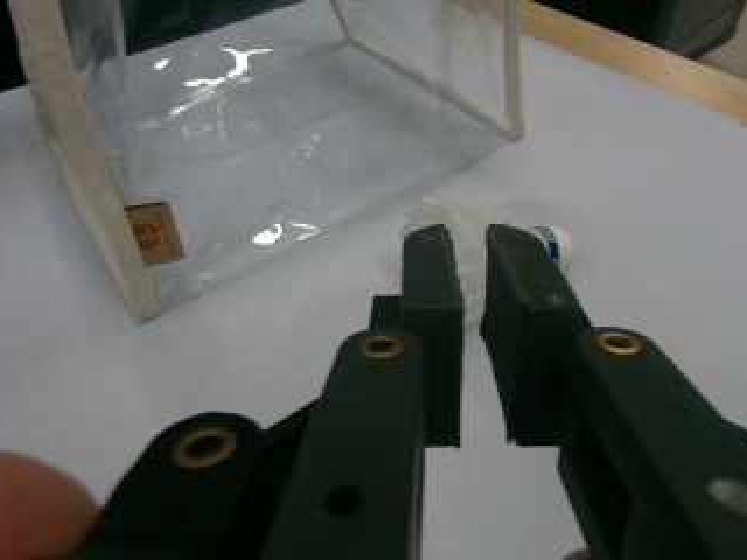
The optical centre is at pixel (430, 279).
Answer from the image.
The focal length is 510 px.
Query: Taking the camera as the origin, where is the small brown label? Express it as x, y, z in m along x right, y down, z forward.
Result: (-0.124, -0.019, 0.224)
